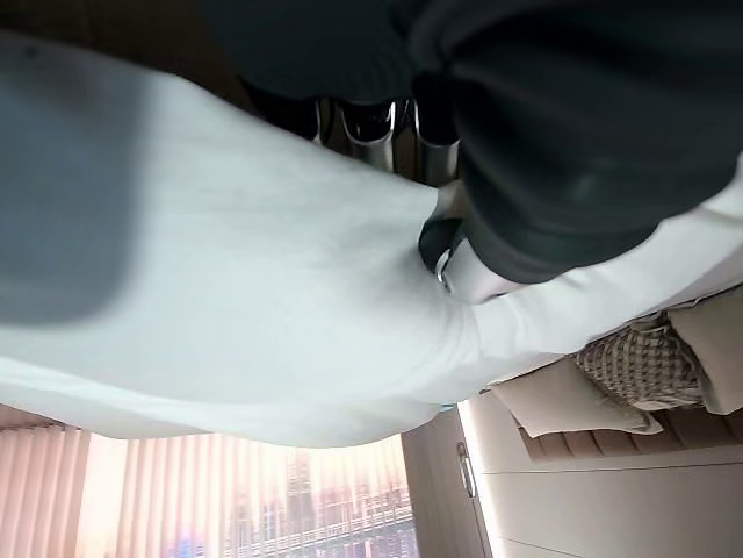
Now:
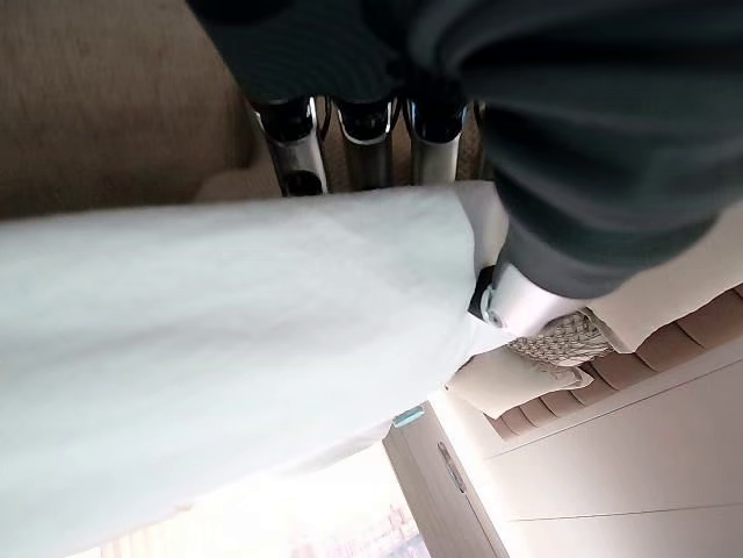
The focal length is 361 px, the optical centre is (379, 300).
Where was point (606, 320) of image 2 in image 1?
[711, 375]
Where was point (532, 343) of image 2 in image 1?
[616, 375]
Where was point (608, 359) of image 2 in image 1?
[690, 414]
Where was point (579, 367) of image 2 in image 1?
[652, 414]
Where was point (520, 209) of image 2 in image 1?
on the gripper
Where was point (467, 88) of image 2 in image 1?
on the gripper
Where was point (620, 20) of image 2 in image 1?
on the gripper
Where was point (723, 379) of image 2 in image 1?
out of view
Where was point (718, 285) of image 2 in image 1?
out of view
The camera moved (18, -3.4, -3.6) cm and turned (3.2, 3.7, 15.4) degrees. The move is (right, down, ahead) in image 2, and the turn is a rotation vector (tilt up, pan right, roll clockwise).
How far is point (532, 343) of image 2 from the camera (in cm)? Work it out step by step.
In image 1: (616, 375)
Lens distortion: small
Without the rotation = (616, 375) rotated by (-3.2, -3.7, -15.4) degrees = (599, 332)
Disparity in x = 599 - 532 = 67 px
Pixels from centre = 599 - 379 = 220 px
Depth = (focal length × move right - pixels from centre × move ahead) / disparity = (361 × 18 - 220 × (-3.6)) / 67 = (6498 - (-792)) / 67 = 7290 / 67 = 108.8 cm
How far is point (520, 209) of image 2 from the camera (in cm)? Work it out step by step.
In image 1: it moves with the camera, so can't triangulate
Depth by eye ≈ 10.7 cm
